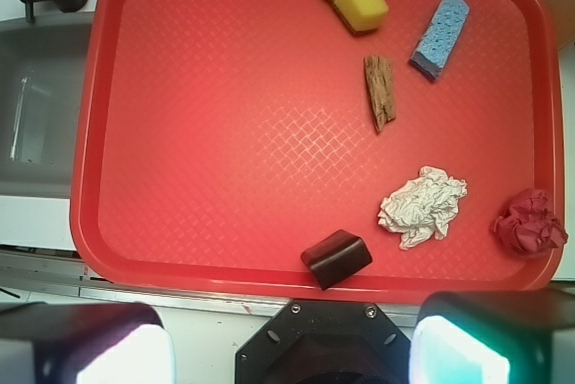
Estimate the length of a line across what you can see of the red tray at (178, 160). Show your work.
Actual span ≈ 41.3 cm
Edges: (79, 132), (561, 132)
Span in the image = 561 - 79 = 482 px
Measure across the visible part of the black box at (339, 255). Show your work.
Actual span ≈ 4.3 cm
Edges: (312, 273), (363, 241)
Span in the image = √((363 - 312)² + (273 - 241)²) = 60 px
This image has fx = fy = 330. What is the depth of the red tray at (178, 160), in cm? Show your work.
Depth = focal length · actual span / span in the image = 330 · 41.3 / 482 = 28.3 cm
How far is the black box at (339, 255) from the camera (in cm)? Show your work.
Depth = focal length · actual span / span in the image = 330 · 4.3 / 60 = 23.6 cm
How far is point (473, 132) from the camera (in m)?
0.278
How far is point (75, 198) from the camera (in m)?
0.271
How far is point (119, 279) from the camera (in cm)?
27.0
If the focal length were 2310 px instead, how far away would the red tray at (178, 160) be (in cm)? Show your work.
Depth = focal length · actual span / span in the image = 2310 · 41.3 / 482 = 197.9 cm
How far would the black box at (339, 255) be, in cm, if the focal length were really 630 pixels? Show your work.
Depth = focal length · actual span / span in the image = 630 · 4.3 / 60 = 45.1 cm
